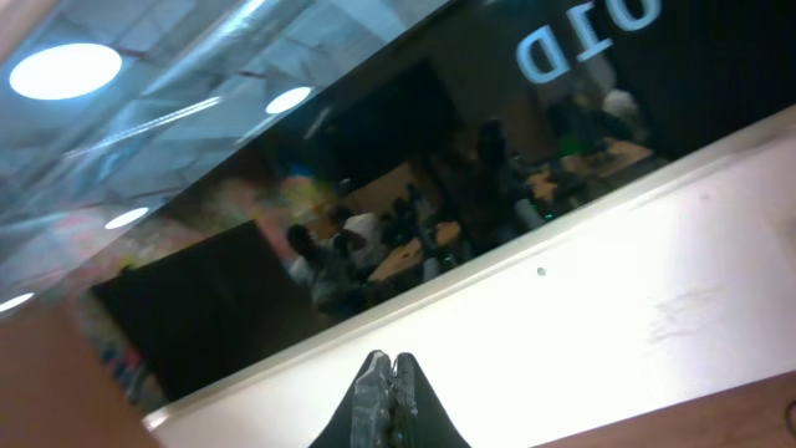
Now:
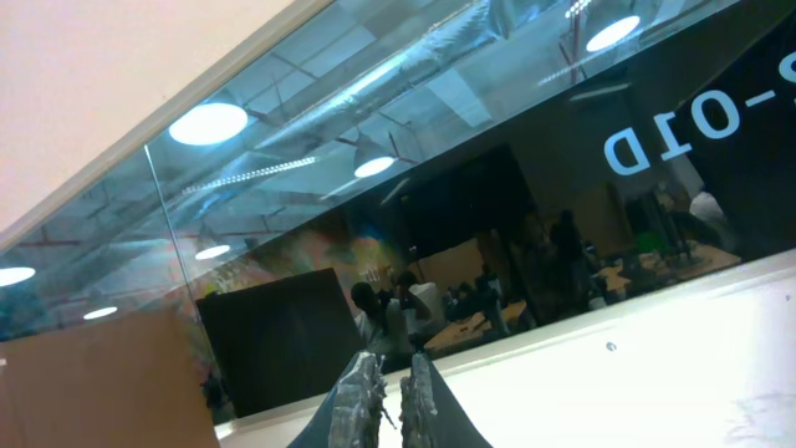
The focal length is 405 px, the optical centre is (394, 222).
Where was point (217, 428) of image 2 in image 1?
[147, 419]
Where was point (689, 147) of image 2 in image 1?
[609, 43]
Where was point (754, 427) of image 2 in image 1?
[674, 325]
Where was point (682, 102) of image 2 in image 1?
out of view
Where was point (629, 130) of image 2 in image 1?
[543, 29]
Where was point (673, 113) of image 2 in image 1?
[590, 4]
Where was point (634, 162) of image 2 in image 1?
[551, 67]
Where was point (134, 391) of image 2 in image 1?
[28, 408]
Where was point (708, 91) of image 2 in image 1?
out of view
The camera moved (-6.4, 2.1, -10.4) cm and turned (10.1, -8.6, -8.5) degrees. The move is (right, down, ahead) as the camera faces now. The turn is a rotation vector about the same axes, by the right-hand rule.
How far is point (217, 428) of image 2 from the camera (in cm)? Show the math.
Same point in image 1: (147, 419)
Lens distortion: small
Without the rotation = (147, 419) rotated by (-10.1, 8.6, 8.5) degrees = (174, 458)
Parallax in x = 174 - 217 = -43 px
Pixels from centre = 174 - 394 = -220 px
Depth = (focal length × move right - pixels from centre × move ahead) / parallax = (405 × (-6.4) - (-220) × (-10.4)) / (-43) = (-2592 - 2288) / (-43) = -4880 / (-43) = 113.5 cm
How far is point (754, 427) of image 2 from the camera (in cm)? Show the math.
Same point in image 1: (674, 325)
Lens distortion: small
Without the rotation = (674, 325) rotated by (-10.1, 8.6, 8.5) degrees = (774, 481)
Parallax in y = 481 - 427 = 54 px
Pixels from centre = 481 - 222 = 259 px
Depth = (focal length × move down - pixels from centre × move ahead) / parallax = (405 × 2.1 - 259 × (-10.4)) / 54 = (850.5 - (-2693.6)) / 54 = 3544.1 / 54 = 65.6 cm
